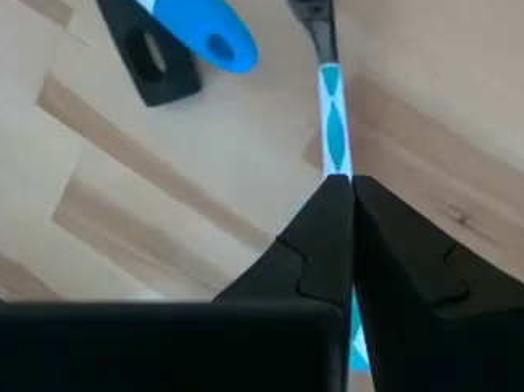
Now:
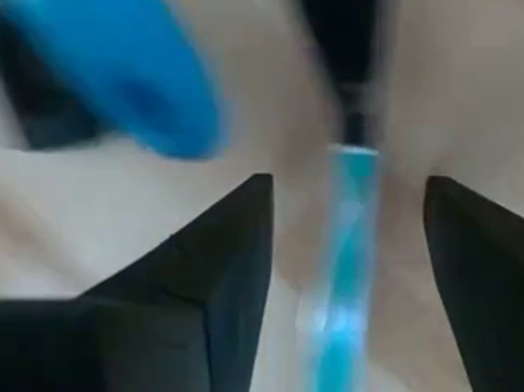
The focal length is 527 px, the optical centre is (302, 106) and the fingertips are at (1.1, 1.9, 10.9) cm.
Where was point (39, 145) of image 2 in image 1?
[154, 104]
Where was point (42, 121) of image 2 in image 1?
[159, 84]
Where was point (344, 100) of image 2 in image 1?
[313, 37]
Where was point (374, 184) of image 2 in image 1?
[339, 83]
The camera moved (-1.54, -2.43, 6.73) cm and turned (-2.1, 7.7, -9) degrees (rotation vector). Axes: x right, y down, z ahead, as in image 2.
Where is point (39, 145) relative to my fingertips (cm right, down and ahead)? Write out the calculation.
Match in image 1: (154, 104)
Lens distortion: small
Without the rotation = (154, 104) rotated by (2.1, -7.7, 9) degrees = (78, 54)
Disparity in y = 54 - 145 = -91 px
Pixels from centre = 54 - 106 = -52 px
Depth = (focal length * move down - pixels from centre * move ahead) / disparity = (527 * (-2.43) - (-52) * 6.73) / (-91) = (-1280.61 - (-349.96)) / (-91) = -930.65 / (-91) = 10.2 cm
Right of the camera = (x - centre x) * depth / focal length = (39 - 302) * 10.2 / 527 = -5.1 cm
Down from the camera = (y - centre y) * depth / focal length = (145 - 106) * 10.2 / 527 = 0.8 cm
From the fingertips = (right, down, depth) - fingertips = (-5.1, 0.8, 10.2) - (1.1, 1.9, 10.9) = (-6.2, -1.1, -0.7) cm
Between the fingers? no
